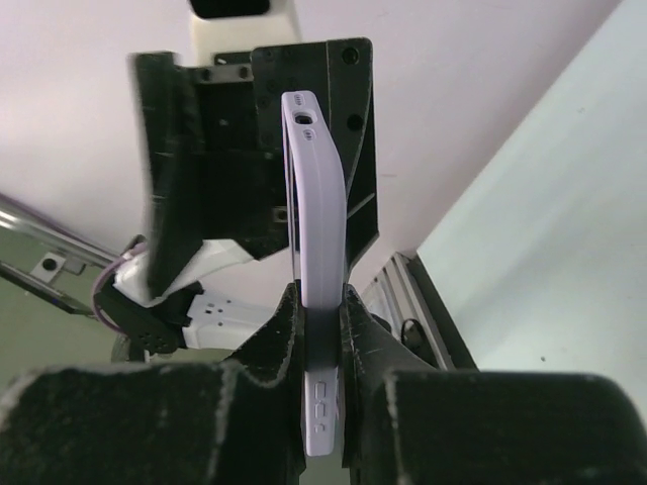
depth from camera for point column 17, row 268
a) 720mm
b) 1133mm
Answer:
a
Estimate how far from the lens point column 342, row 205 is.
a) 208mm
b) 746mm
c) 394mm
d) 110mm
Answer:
d
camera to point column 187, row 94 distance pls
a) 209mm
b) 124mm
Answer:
a
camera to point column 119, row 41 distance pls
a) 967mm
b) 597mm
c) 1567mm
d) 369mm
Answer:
b
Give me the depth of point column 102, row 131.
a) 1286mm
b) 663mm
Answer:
b
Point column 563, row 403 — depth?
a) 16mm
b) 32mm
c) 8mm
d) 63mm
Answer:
b
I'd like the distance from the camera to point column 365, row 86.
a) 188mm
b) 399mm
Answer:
a
